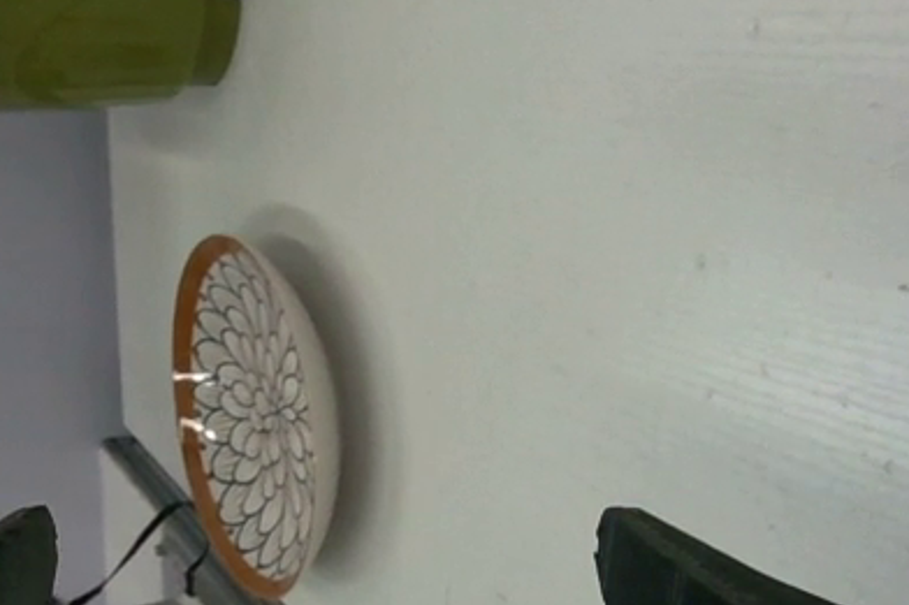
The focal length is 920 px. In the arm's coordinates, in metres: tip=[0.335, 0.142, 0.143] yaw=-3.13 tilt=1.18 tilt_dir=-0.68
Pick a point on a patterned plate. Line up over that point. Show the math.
Patterned plate: pixel (253, 383)
Spot straight below the gripper: (881, 418)
Gap right in the image ≈ -0.365 m
Gap up in the image ≈ -0.055 m, ignoring height (the point only appears above the landing spot because of the viewpoint)
Image right, in the arm's axes = (cos(yaw), sin(yaw)) = (cos(-3.13), sin(-3.13)) = (-1.000, -0.012)
Image up, in the arm's axes = (-sin(yaw), cos(yaw)) = (0.012, -1.000)
Move = gap right * image right + gap up * image up = -0.365 * (-1.000, -0.012) + (-0.055) * (0.012, -1.000) = (0.364, 0.059) m
Goal = tip + move = (0.335, 0.142) + (0.364, 0.059) = (0.699, 0.201) m
Distance to move = sqrt(0.364^2 + 0.059^2) = 0.369 m
Lined up already (within 0.02 m)? 0.369 >= 0.02, so no
